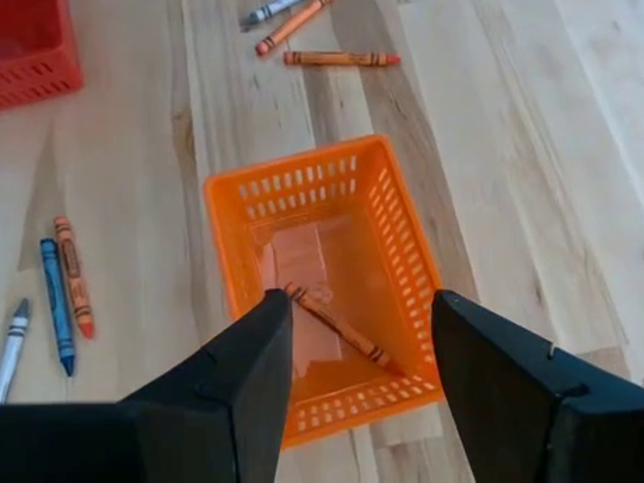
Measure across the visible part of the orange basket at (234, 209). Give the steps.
Physical size ≈ 15.2 cm
Edge pixels: (290, 156), (373, 422)
Apparent size = √((373 - 290)² + (422 - 156)²) = 279 px
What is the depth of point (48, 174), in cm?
32.5
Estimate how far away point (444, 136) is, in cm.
33.9
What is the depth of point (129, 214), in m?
0.316
